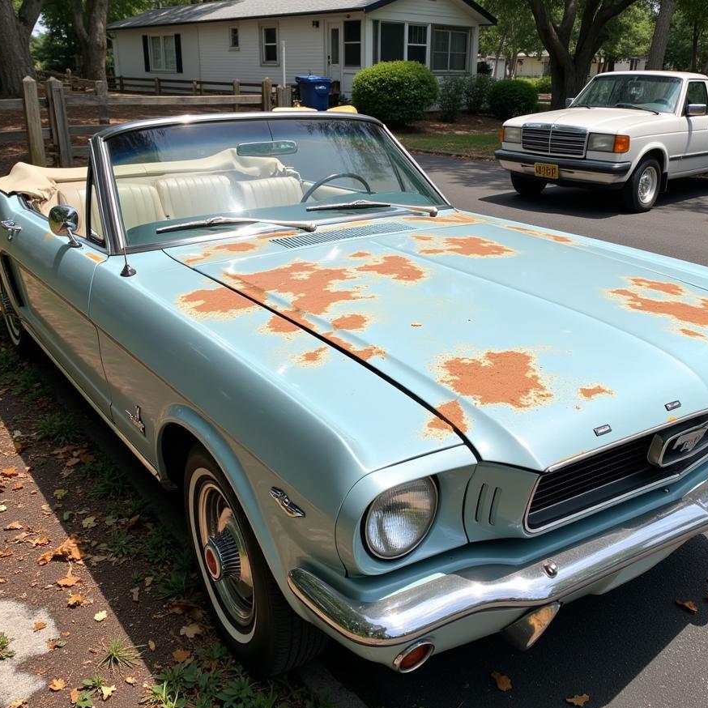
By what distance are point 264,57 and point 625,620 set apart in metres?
30.2

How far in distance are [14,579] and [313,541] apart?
1.75 m

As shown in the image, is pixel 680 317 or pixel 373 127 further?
pixel 373 127

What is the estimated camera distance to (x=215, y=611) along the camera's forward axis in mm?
2603

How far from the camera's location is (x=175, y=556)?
9.97 ft

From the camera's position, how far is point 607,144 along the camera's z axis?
9628mm

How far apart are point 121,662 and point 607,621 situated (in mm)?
1736

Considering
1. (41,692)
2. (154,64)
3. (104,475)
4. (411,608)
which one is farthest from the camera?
(154,64)

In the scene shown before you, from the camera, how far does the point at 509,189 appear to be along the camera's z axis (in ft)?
39.3

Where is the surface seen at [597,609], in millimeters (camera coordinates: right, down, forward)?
(918, 964, 2743)

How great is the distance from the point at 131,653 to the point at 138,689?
173 mm

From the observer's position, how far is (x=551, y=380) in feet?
6.78

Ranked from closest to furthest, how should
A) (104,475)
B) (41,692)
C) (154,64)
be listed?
(41,692) → (104,475) → (154,64)

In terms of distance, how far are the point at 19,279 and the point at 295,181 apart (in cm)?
188

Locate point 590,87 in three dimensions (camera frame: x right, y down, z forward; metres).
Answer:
(3.73, -4.20, 11.45)

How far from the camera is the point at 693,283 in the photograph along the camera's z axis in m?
3.02

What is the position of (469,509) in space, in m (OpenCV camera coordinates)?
(0.30, 0.41, 1.91)

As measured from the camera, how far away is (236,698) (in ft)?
7.73

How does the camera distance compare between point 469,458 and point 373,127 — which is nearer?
point 469,458

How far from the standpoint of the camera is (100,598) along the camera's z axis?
284cm

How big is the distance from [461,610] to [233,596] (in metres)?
1.04

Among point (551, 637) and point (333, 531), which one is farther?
point (551, 637)

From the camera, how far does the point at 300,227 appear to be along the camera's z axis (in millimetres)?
3360
